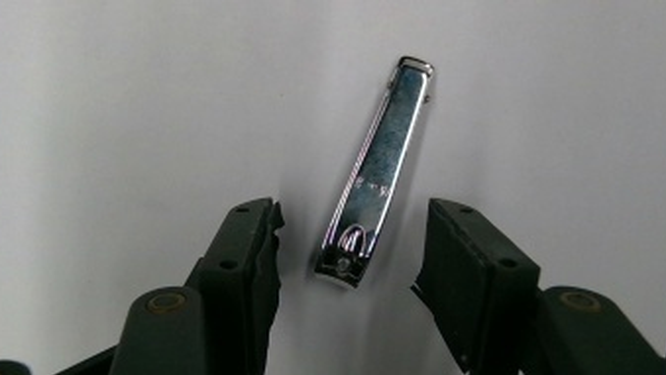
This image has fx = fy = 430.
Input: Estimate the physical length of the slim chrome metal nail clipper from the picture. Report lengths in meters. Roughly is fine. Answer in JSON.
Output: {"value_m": 0.06}
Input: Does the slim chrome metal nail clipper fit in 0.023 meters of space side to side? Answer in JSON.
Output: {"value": true}
